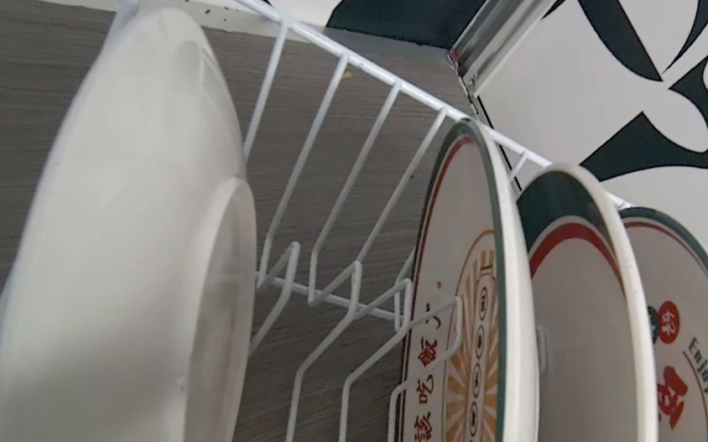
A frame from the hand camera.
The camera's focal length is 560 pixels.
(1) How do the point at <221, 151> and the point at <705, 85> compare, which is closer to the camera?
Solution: The point at <221, 151>.
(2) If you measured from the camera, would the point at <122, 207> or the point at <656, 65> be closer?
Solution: The point at <122, 207>.
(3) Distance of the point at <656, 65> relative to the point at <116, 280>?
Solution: Around 42 centimetres.
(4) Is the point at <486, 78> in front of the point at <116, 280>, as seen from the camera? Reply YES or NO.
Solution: NO.
